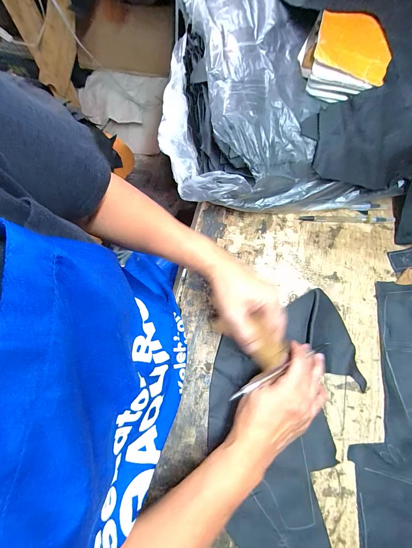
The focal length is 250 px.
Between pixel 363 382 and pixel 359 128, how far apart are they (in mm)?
340

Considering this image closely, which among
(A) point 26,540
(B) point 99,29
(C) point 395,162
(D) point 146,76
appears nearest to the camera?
(A) point 26,540

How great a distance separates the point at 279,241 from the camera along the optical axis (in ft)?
1.32

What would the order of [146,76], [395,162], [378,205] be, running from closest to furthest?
[395,162] → [378,205] → [146,76]

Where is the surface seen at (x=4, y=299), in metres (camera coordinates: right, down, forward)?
(-0.098, 0.012, 0.124)

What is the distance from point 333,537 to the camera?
29.2 centimetres

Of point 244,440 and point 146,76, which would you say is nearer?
point 244,440

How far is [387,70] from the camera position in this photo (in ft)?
1.04

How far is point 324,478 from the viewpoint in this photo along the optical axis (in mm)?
309

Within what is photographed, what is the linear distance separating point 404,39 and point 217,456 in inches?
22.35

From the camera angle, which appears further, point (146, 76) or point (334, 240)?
point (146, 76)

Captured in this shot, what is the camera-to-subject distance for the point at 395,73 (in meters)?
0.32

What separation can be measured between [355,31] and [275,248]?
287 millimetres

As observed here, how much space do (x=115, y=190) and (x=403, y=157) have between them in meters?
0.39

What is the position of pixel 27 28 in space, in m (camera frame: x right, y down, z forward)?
(-0.589, -0.812, 0.828)

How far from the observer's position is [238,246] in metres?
0.40

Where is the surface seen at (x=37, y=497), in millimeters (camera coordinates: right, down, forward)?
(-88, 117, 135)

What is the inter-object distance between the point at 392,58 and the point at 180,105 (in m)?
0.30

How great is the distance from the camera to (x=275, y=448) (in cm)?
26.3

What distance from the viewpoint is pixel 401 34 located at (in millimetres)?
338

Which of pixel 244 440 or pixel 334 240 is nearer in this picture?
pixel 244 440

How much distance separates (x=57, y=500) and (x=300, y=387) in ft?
0.73

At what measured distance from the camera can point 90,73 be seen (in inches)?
38.69
